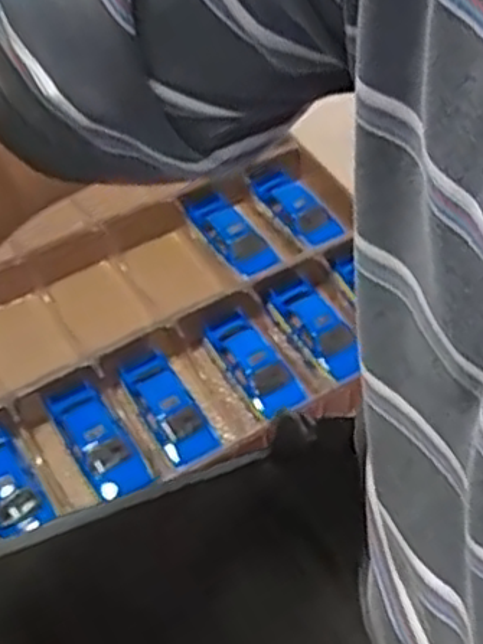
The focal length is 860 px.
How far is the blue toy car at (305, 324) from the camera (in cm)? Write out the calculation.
Edges: (274, 285), (357, 375)
Real size: about 11.5 cm
Size in the image = sqrt((357 - 274)^2 + (375 - 285)^2) = 122 px
Distance = focal length * real size / size in the image = 860 * 11.5 / 122 = 81.1 cm
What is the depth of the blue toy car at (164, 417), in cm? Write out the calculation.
Edges: (134, 354), (201, 461)
Real size: about 11.0 cm
Size in the image = sqrt((201 - 134)^2 + (461 - 354)^2) = 126 px
Distance = focal length * real size / size in the image = 860 * 11.0 / 126 = 75.1 cm
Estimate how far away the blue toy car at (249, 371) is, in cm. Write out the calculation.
Edges: (216, 317), (290, 411)
Real size: about 10.8 cm
Size in the image = sqrt((290 - 216)^2 + (411 - 317)^2) = 120 px
Distance = focal length * real size / size in the image = 860 * 10.8 / 120 = 77.4 cm
